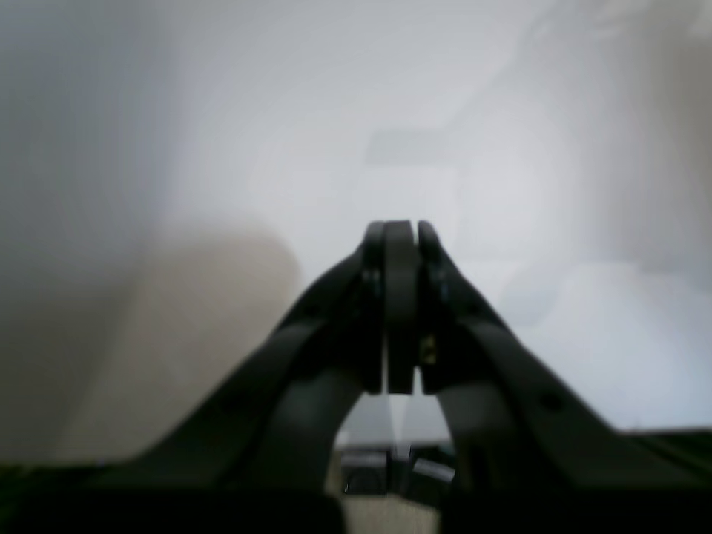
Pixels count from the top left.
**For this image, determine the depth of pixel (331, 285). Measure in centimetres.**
9.5 centimetres

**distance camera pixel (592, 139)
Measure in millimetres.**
160 millimetres

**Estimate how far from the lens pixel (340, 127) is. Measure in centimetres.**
17.5 centimetres

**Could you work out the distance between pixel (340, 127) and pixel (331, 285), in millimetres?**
102 millimetres

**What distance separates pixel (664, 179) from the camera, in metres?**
0.155 metres

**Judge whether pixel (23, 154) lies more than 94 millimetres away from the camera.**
yep

